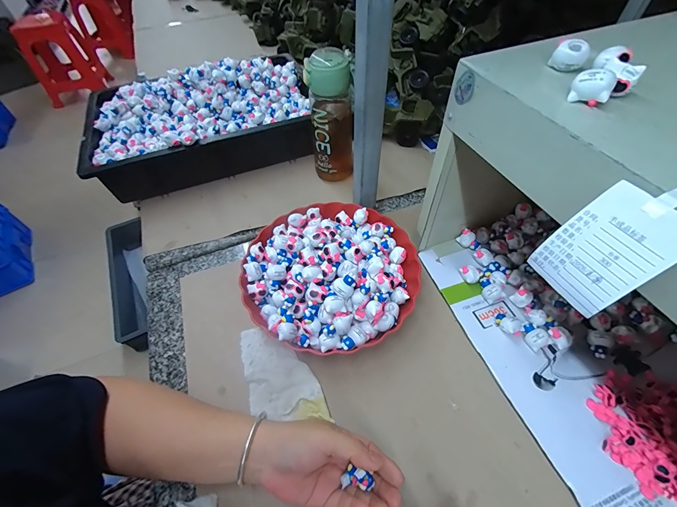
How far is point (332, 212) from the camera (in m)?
0.400
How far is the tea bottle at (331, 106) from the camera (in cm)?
54.1
